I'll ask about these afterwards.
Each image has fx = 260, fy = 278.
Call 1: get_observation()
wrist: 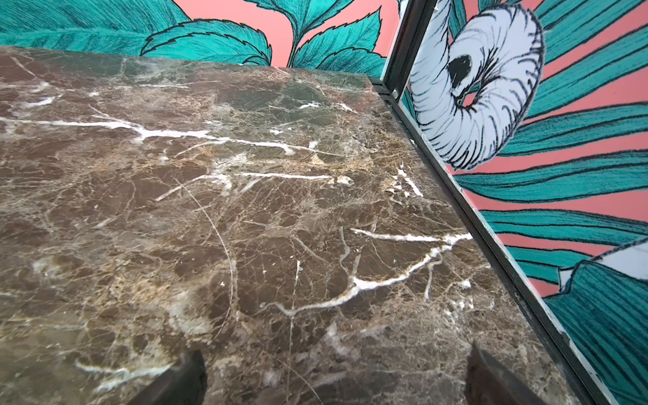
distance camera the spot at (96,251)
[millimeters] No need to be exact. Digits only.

175

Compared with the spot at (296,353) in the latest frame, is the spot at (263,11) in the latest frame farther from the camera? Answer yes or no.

Yes.

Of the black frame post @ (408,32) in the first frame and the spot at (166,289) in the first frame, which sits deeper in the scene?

black frame post @ (408,32) in the first frame

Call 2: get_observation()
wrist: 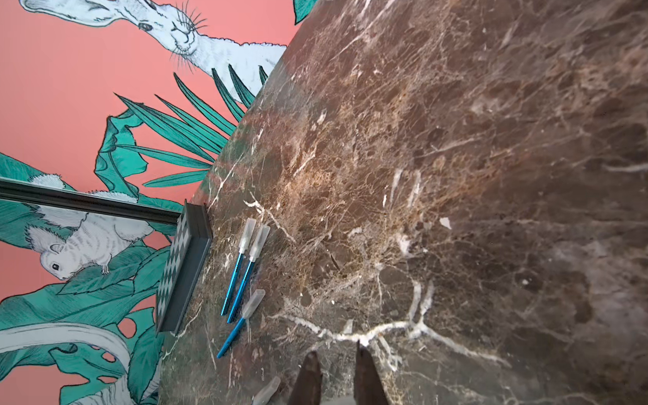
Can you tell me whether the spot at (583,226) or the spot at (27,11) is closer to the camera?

spot at (583,226)

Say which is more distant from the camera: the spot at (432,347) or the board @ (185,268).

board @ (185,268)

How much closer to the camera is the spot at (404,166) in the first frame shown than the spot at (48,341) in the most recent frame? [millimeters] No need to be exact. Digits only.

286

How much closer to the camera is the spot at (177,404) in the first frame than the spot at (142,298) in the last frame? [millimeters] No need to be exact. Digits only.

623

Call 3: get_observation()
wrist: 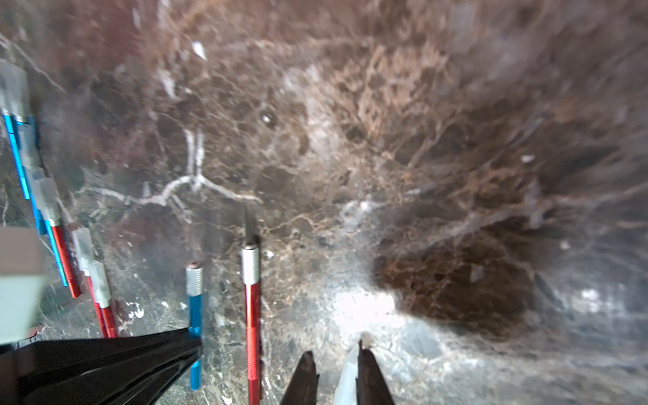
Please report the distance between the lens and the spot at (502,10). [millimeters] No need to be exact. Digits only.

68

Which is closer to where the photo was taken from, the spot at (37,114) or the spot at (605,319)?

spot at (605,319)

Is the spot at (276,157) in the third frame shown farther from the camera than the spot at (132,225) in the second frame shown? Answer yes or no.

No.

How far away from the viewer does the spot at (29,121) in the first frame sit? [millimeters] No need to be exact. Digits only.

237

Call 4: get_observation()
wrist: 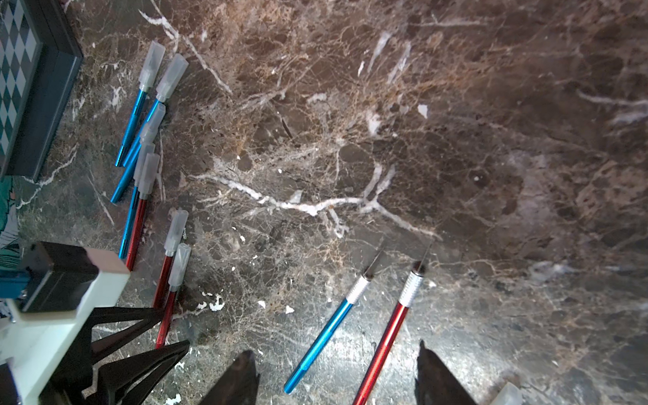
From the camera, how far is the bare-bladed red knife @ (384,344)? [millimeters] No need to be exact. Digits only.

160

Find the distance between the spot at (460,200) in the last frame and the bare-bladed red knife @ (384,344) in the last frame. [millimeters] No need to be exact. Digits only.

95

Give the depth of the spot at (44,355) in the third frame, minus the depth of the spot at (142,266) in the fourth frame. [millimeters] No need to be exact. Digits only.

-179

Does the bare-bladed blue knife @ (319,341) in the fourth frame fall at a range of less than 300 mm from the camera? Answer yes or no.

Yes.

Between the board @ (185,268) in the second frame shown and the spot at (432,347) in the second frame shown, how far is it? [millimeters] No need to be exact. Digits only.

488

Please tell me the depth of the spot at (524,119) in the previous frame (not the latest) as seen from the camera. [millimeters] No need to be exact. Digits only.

70

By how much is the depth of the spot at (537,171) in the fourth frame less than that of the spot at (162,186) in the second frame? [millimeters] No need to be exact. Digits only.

575

